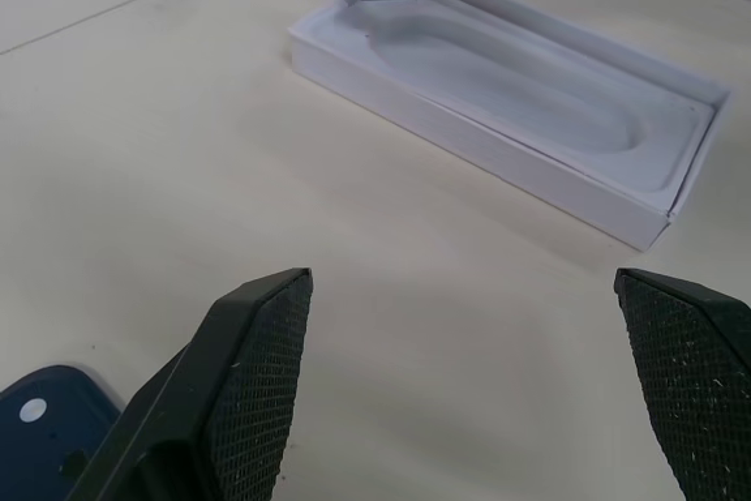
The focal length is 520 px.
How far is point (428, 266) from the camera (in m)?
0.17
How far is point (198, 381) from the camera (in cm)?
6.2
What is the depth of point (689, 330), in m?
0.08
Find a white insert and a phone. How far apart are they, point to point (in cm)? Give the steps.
White insert: pixel (522, 95), depth ≈ 22.9 cm
Phone: pixel (37, 427), depth ≈ 12.8 cm
Offset across the image ≈ 18.2 cm
Depth offset = 22.9 - 12.8 = 10.1 cm
Distance = sqrt(offset across the image^2 + depth offset^2) = sqrt(18.2^2 + 10.1^2) = 20.8 cm
